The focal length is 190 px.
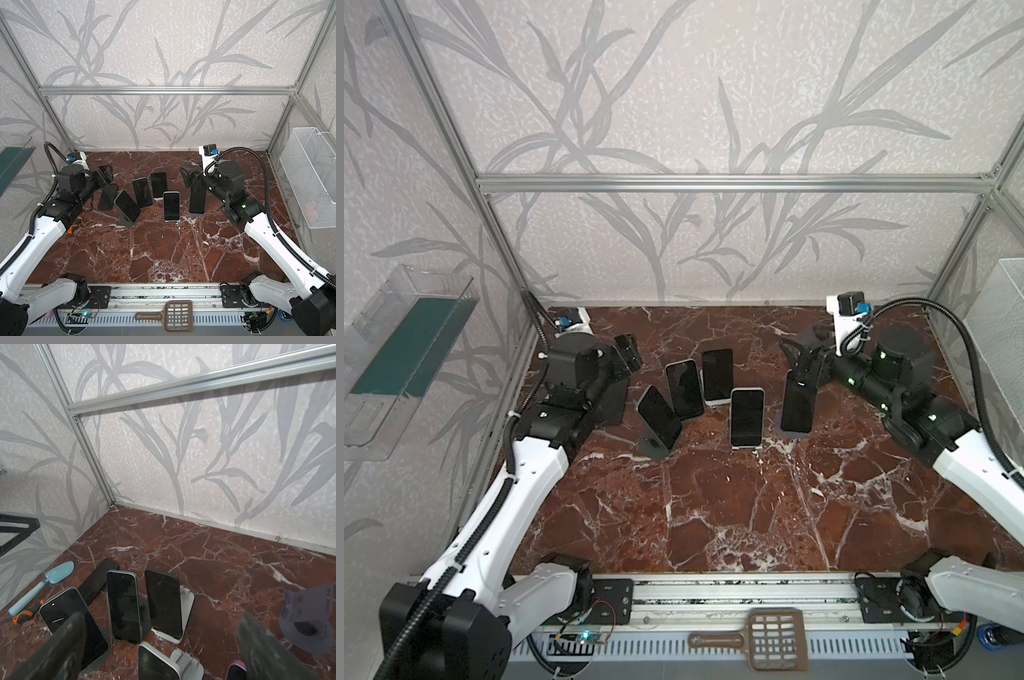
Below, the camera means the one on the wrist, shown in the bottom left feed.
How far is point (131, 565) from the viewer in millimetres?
574

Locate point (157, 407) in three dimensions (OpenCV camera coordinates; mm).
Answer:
(-32, -275, 535)

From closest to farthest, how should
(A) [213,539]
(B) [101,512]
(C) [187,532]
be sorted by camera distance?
(A) [213,539] → (C) [187,532] → (B) [101,512]

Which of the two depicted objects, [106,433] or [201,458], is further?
[106,433]

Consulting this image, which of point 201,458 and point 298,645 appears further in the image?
point 201,458

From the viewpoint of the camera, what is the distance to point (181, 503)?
0.70 meters

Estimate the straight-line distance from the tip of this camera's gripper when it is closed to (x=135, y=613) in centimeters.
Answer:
32.1

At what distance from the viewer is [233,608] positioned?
0.42 metres

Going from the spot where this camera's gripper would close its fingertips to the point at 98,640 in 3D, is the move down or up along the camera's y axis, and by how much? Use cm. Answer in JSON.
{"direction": "down", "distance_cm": 18.9}

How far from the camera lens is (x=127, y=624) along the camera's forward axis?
0.39m

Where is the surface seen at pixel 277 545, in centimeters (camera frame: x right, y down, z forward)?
(29.2, 8.5, 51.7)

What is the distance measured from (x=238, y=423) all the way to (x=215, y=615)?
0.41 meters

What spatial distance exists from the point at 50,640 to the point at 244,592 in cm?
45.2

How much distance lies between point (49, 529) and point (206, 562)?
1.976 feet

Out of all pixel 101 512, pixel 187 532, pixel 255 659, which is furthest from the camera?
pixel 101 512

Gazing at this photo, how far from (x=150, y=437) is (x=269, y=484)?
370mm

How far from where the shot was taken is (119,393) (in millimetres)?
527

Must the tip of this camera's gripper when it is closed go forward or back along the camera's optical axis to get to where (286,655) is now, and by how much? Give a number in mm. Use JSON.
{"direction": "back", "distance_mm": 28}

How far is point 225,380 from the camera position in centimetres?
38.0

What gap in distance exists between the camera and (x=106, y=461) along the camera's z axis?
78.8cm

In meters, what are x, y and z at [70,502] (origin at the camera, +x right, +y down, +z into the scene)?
(-0.409, -0.035, 0.768)

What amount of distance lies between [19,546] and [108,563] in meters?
0.34

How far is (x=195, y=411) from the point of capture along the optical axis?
0.49 meters

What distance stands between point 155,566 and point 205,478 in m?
0.29

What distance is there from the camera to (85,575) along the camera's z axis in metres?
0.58

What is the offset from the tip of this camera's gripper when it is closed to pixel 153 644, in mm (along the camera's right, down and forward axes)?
(-28, 213, 306)

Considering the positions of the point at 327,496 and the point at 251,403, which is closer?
the point at 251,403
